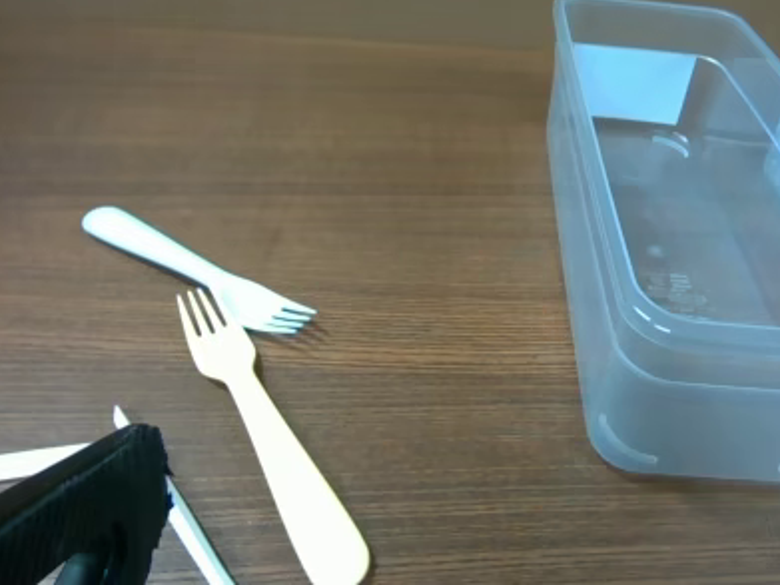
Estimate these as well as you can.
Query: Going to the cream fork seen at <322, 528> and then back again, does the gripper move leftward first, in the camera's view?
Result: yes
Query: Ranking the objects by how close they appear to the image's bottom edge, closest first, does the cream fork seen at <322, 528> rank above the white plastic fork seen at <268, 314>?
Result: yes
Query: If the photo were flipped upside down, which of the white plastic fork seen at <268, 314> or the cream fork seen at <322, 528> would end up nearer the bottom edge?
Result: the white plastic fork
Query: If the white plastic fork seen at <268, 314> were removed, would the number of items to the right of the gripper, from the camera's view, go down?
Result: no
